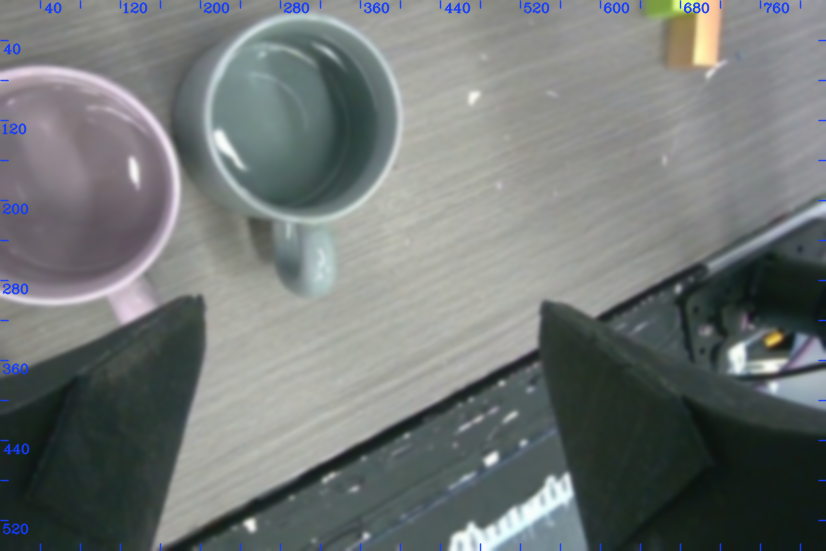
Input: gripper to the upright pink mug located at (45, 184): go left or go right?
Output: left
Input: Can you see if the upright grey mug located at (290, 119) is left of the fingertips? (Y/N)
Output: Y
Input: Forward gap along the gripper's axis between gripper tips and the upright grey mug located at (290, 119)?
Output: 7.1 inches
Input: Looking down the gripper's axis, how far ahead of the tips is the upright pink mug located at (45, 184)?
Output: 4.8 inches
